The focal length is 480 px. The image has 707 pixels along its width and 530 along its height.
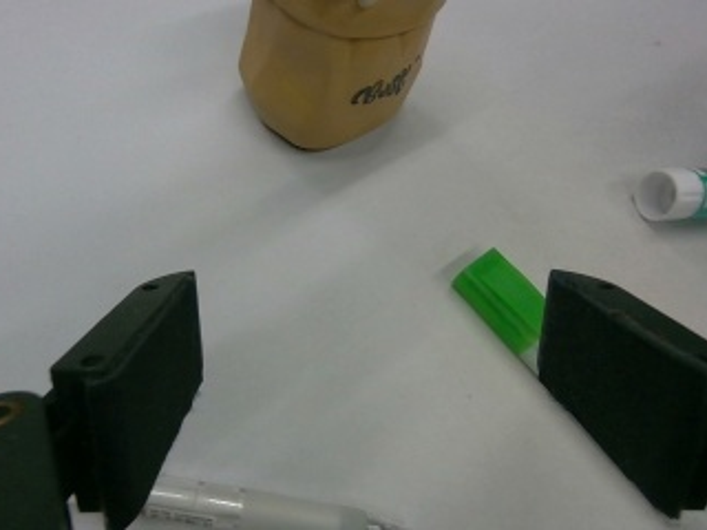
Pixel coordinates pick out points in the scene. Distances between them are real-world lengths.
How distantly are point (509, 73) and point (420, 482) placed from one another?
23.3 centimetres

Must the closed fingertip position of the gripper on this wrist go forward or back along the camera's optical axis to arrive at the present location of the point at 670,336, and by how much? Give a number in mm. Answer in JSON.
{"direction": "back", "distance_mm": 40}

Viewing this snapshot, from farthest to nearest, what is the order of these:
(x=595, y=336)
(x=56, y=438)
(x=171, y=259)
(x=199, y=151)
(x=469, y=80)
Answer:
(x=469, y=80), (x=199, y=151), (x=171, y=259), (x=595, y=336), (x=56, y=438)

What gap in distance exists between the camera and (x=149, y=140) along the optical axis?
0.21 metres

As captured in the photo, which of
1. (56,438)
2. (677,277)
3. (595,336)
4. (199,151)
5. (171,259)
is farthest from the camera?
(677,277)

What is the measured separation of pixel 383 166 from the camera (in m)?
0.23

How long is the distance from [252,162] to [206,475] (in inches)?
5.14

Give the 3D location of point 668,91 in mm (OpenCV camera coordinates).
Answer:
(198, -109, 308)

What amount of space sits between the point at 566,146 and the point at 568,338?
20.3 cm

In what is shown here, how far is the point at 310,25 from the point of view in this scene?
0.567 ft

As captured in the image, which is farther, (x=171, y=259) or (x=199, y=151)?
(x=199, y=151)

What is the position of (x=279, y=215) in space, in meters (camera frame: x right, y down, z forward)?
(-0.032, -0.021, 0.204)

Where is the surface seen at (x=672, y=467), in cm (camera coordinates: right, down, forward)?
(4.7, 3.0, 7.2)

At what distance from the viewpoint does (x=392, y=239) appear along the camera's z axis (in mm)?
210

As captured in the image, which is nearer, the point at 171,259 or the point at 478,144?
the point at 171,259

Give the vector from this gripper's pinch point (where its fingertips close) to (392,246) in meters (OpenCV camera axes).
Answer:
(0.012, -0.016, 0.094)

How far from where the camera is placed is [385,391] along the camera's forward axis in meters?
0.18

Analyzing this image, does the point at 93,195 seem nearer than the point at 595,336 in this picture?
No

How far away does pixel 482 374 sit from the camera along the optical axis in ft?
0.62

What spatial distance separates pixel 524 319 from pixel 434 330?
0.04m

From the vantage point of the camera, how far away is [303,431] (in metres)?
0.16

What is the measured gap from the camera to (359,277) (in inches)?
7.77

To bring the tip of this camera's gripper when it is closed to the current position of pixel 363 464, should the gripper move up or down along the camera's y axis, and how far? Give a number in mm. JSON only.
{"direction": "down", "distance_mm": 60}

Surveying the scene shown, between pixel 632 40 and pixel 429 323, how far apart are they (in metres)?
0.27

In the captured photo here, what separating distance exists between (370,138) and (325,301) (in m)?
0.09

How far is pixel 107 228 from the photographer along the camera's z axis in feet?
0.60

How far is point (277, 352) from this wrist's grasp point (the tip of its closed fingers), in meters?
0.07
